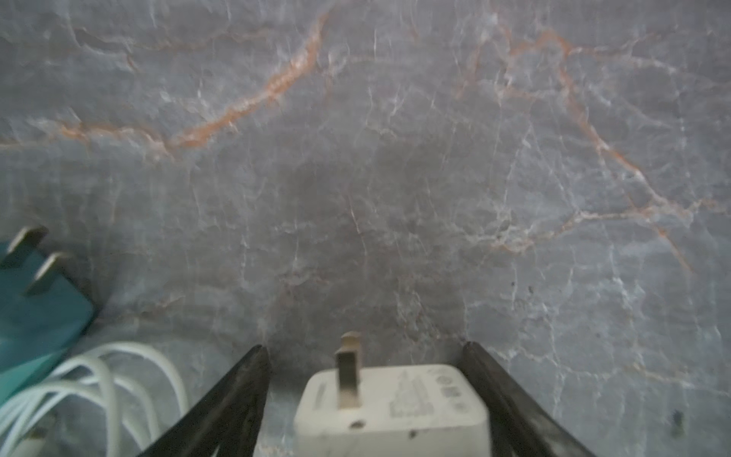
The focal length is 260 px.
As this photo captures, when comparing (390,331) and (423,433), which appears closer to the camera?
(423,433)

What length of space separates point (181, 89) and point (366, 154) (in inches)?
3.10

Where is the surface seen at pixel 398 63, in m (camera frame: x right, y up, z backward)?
(0.014, 0.059, -0.105)

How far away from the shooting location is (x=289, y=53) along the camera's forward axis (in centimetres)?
10.5

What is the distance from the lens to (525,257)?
0.10 meters

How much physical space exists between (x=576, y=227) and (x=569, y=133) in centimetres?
3.6

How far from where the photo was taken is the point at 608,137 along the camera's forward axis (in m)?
0.10

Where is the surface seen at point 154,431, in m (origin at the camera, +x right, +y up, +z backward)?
(-0.077, -0.074, -0.094)

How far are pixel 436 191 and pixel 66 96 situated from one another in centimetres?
15.3

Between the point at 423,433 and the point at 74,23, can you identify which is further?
the point at 74,23

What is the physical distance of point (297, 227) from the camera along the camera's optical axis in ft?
0.33

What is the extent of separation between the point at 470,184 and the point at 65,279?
156 millimetres

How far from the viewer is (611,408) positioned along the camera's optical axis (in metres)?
0.10

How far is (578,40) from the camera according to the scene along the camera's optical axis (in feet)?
0.35

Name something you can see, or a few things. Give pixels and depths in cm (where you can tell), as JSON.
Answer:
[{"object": "teal plug", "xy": [35, 309]}, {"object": "white plug", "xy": [391, 408], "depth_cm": 7.1}]

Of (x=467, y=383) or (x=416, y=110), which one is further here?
(x=416, y=110)

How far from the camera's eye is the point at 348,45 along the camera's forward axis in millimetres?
105

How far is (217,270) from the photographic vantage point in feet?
0.32
